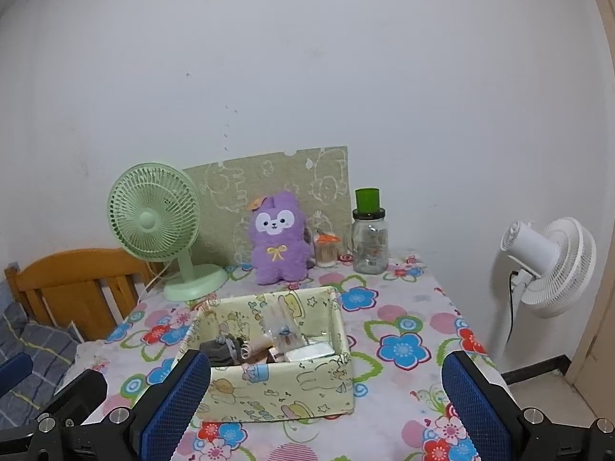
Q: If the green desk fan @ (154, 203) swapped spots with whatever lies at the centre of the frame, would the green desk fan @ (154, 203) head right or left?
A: right
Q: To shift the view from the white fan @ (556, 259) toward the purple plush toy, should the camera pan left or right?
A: left
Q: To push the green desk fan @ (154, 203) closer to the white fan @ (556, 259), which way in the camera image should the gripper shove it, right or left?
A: right
